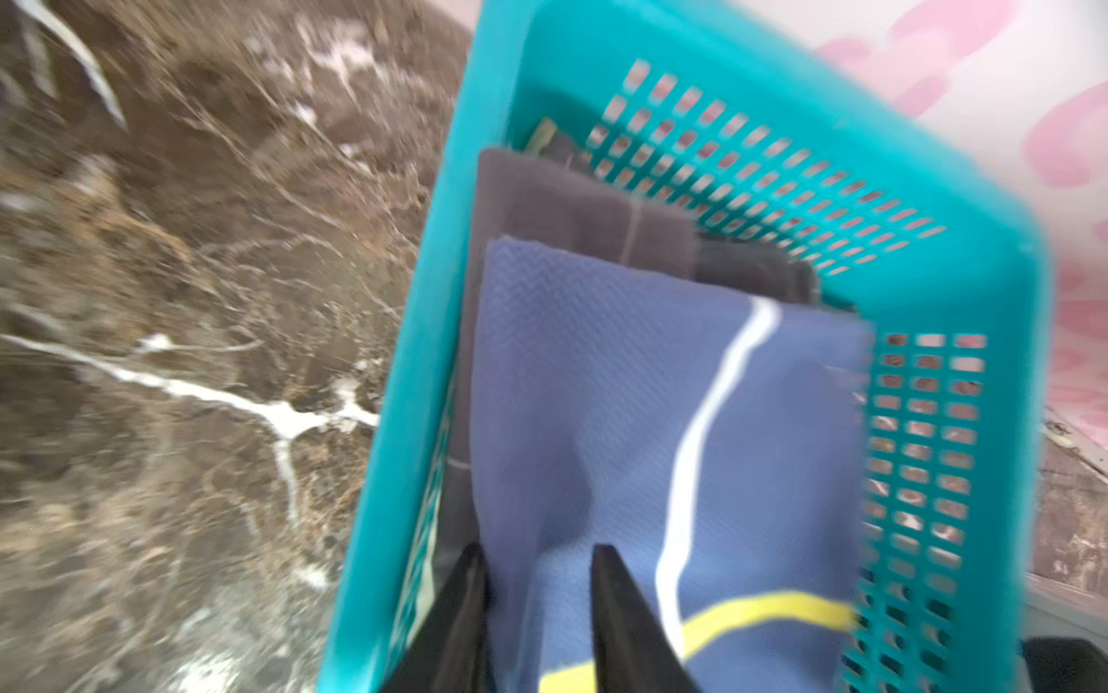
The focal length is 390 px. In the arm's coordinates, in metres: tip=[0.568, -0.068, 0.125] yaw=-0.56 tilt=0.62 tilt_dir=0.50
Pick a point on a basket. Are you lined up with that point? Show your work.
Basket: pixel (959, 197)
Where the gripper would land if lowered straight down: (543, 564)
Gap right in the image ≈ 0.168 m
Gap up in the image ≈ 0.107 m
Image right, in the arm's axes = (cos(yaw), sin(yaw)) = (cos(-0.56), sin(-0.56)) = (0.847, -0.531)
Image up, in the arm's axes = (-sin(yaw), cos(yaw)) = (0.531, 0.847)
Move = gap right · image right + gap up · image up = 0.168 · (0.847, -0.531) + 0.107 · (0.531, 0.847) = (0.199, 0.001) m
Goal = tip + move = (0.568, -0.068) + (0.199, 0.001) = (0.767, -0.067) m
Length of the move = √(0.199² + 0.001²) = 0.199 m
Lined up (within 0.02 m)? 0.199 ≥ 0.02, so no
